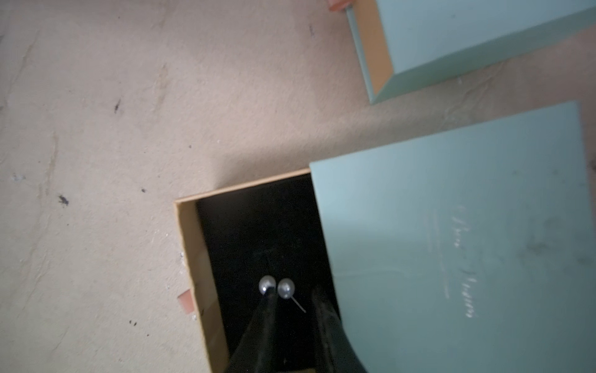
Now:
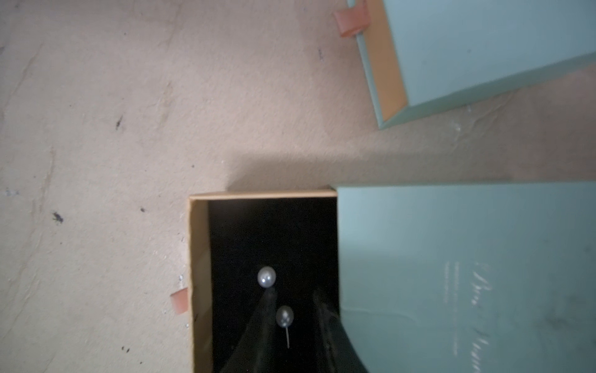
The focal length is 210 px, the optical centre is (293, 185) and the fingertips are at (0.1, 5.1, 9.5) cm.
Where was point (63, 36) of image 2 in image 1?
[59, 22]
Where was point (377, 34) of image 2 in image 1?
[365, 5]
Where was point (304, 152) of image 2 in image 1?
[297, 129]
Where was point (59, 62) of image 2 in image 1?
[57, 48]
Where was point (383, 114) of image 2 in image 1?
[373, 88]
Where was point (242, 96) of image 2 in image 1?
[235, 76]
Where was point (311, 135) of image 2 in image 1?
[304, 112]
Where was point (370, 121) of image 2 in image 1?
[362, 97]
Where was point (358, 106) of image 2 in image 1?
[349, 82]
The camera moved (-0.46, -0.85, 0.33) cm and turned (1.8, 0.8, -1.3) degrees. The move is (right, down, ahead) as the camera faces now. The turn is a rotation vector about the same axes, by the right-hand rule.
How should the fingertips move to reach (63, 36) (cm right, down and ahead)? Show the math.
Match in image 1: (59, 22)
Lens distortion: small
Corrected for the turn = (59, 22) rotated by (-1.8, -0.8, 1.3) degrees = (62, 25)
Disparity in y = 25 - 36 = -11 px
Pixels from centre = 25 - 185 = -160 px
Depth = (focal length × move down - pixels from centre × move ahead) / disparity = (210 × (-0.85) - (-160) × 0.33) / (-11) = (-178.5 - (-52.8)) / (-11) = -125.7 / (-11) = 11.4 cm
Right of the camera ≈ -12.6 cm
Down from the camera ≈ -7.6 cm
Offset = (right, down, depth) - fingertips = (-12.6, -7.6, 11.4) - (0.1, 5.1, 9.5) = (-12.7, -12.7, 1.9) cm
Between the fingers? no
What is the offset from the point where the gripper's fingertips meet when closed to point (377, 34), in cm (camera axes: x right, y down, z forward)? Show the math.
Match in image 1: (365, 5)
Lens distortion: small
Corrected for the turn = (365, 5) rotated by (-1.8, -0.8, 1.3) degrees = (364, 19)
Disparity in y = 19 - 34 = -15 px
Pixels from centre = 19 - 185 = -166 px
Depth = (focal length × move down - pixels from centre × move ahead) / disparity = (210 × (-0.85) - (-166) × 0.33) / (-15) = (-178.5 - (-54.78)) / (-15) = -123.72 / (-15) = 8.2 cm
Right of the camera ≈ 3.3 cm
Down from the camera ≈ -5.5 cm
Offset = (right, down, depth) - fingertips = (3.3, -5.5, 8.2) - (0.1, 5.1, 9.5) = (3.2, -10.6, -1.3) cm
Between the fingers? no
